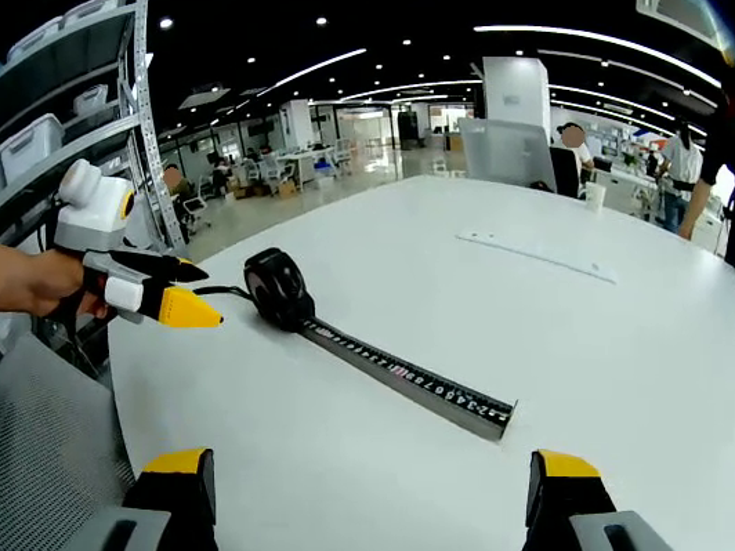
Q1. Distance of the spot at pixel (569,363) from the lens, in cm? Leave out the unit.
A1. 21.7

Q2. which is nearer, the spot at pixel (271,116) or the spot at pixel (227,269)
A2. spot at pixel (227,269)

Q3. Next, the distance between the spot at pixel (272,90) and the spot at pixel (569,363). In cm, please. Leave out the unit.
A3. 649.6

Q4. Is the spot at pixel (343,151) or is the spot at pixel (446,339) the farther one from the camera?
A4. spot at pixel (343,151)

